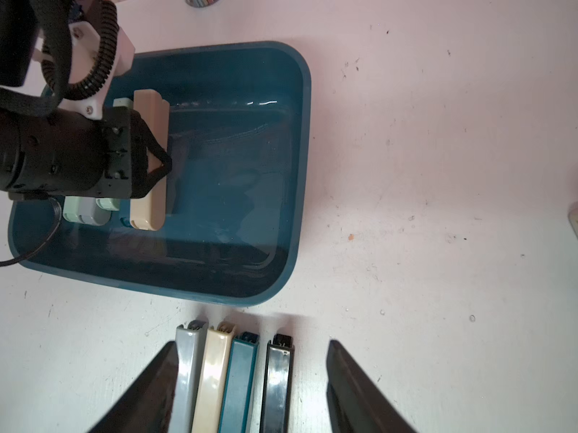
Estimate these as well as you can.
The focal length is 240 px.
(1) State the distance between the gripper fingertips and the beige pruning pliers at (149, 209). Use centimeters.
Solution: The gap from the gripper tips to the beige pruning pliers at (149, 209) is around 22.1 cm.
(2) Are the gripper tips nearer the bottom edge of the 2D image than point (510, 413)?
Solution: No.
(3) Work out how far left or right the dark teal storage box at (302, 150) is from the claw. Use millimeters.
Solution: Compared with the fingertips, the dark teal storage box at (302, 150) sits off to the side by 41 mm to the right.
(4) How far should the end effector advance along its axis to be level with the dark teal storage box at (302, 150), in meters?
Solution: The approach depth from the fingertips to the dark teal storage box at (302, 150) is about 0.161 m.
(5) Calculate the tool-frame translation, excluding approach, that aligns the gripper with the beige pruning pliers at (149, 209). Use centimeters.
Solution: The in-plane displacement from the gripper axis to the beige pruning pliers at (149, 209) amounts to 12.1 cm to the left and 2.7 cm down.
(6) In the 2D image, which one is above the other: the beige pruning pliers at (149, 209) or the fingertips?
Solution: In the 2D image, the beige pruning pliers at (149, 209) is above the fingertips.
